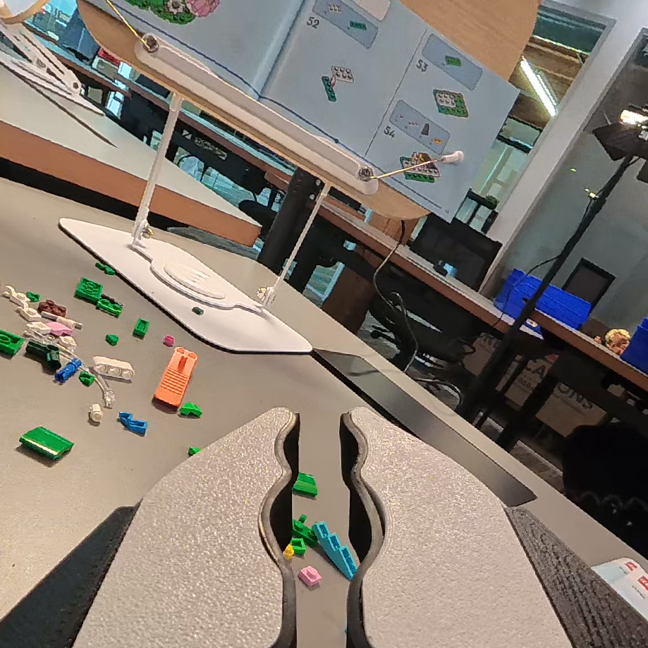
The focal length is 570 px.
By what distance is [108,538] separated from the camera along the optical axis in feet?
0.27

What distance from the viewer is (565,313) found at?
2160mm

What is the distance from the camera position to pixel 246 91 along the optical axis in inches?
20.17

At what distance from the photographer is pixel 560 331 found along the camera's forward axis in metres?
1.62

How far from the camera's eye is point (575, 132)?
3924 millimetres

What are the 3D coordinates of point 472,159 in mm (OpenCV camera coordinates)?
(133, -135, 548)

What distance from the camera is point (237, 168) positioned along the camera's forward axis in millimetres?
2601

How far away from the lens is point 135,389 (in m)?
0.33

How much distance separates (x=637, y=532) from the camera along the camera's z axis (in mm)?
1465

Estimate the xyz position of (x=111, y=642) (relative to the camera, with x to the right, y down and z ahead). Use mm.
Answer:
(-26, 40, 63)

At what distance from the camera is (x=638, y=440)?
61.36 inches
